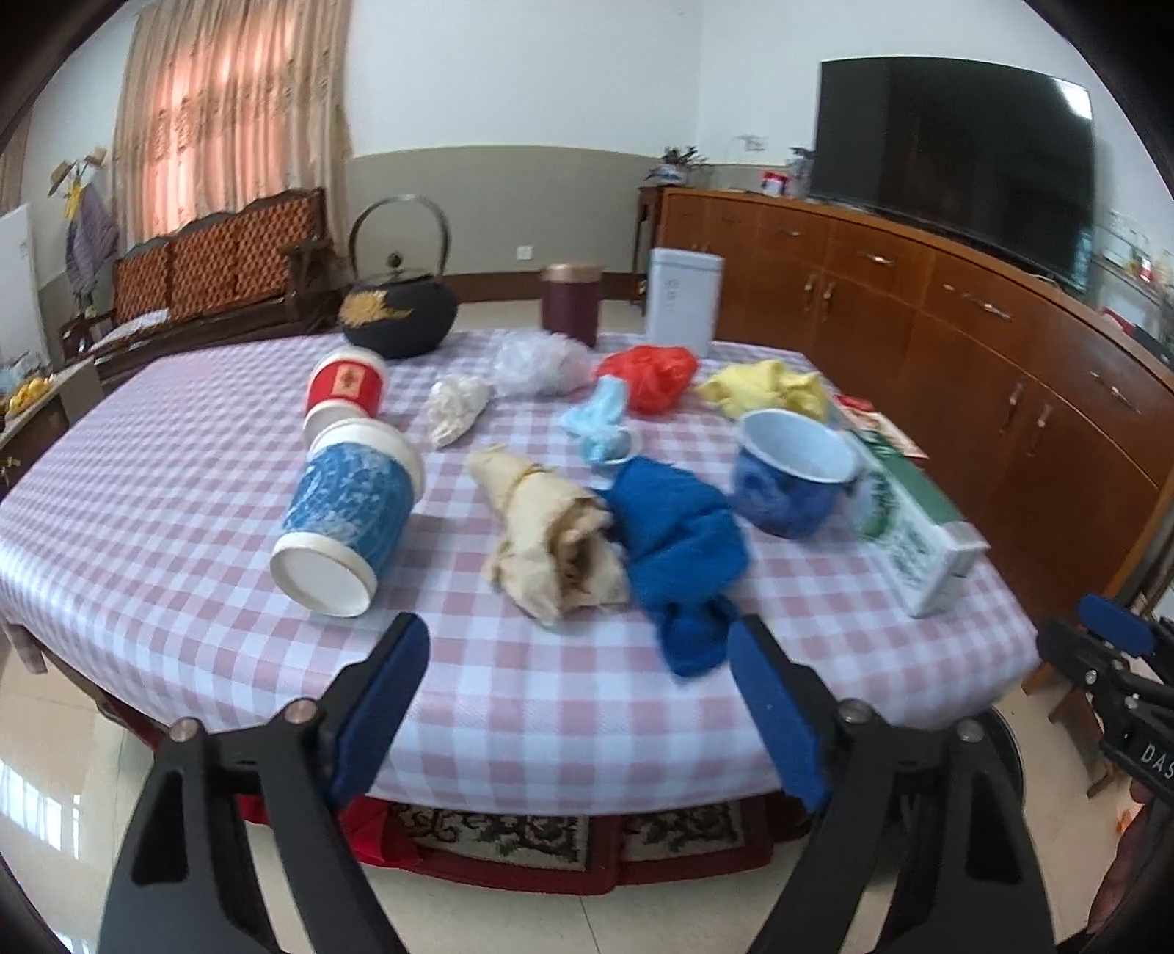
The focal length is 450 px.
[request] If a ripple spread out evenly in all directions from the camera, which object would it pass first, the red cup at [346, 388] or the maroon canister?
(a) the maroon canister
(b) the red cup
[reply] b
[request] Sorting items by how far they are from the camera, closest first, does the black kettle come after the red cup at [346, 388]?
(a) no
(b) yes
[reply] b
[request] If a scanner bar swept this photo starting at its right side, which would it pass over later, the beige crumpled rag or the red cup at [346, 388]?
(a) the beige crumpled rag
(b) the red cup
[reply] b
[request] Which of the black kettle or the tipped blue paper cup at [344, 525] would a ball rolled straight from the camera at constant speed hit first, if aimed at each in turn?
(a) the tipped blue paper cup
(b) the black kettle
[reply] a
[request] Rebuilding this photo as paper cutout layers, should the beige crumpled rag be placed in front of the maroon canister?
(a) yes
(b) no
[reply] a
